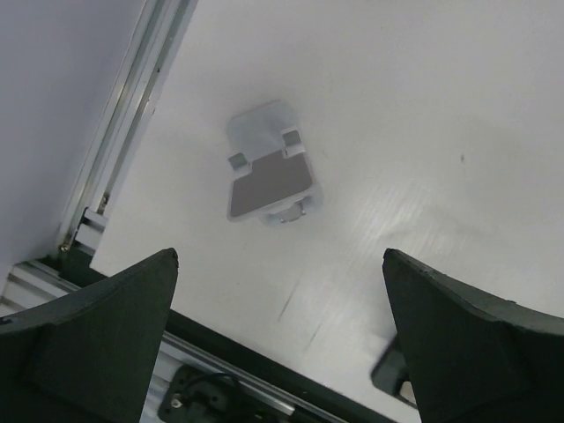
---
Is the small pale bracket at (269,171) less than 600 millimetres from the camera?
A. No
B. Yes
B
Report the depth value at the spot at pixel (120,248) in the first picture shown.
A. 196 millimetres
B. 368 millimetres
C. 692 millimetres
B
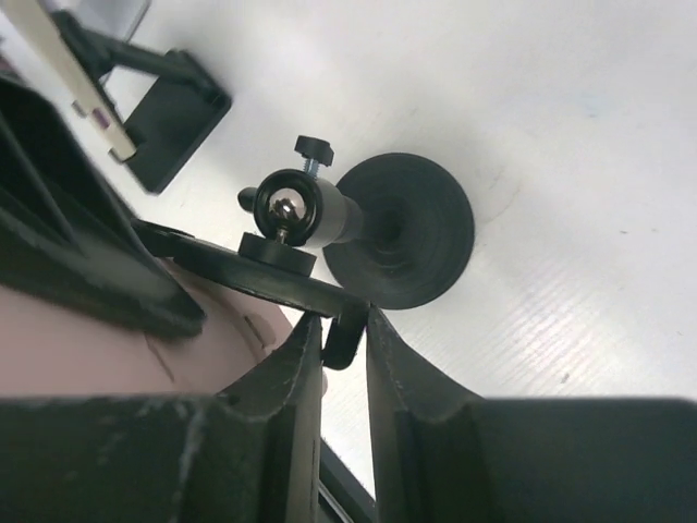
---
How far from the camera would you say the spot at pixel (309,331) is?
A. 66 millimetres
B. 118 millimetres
B
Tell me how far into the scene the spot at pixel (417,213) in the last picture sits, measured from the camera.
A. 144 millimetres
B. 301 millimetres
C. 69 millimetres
B
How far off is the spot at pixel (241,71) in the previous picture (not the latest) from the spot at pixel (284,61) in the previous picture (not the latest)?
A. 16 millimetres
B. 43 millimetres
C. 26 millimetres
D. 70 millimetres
B
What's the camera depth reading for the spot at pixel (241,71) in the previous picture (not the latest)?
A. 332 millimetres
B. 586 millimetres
A
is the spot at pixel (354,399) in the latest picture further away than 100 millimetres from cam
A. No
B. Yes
B
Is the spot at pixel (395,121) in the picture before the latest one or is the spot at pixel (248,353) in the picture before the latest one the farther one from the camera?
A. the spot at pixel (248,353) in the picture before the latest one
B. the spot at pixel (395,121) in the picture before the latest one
A
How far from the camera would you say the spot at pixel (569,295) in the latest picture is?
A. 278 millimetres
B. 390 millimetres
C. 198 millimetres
A
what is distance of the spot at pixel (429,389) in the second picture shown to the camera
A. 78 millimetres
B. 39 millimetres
A
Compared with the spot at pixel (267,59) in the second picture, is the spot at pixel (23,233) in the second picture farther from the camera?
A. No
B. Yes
A
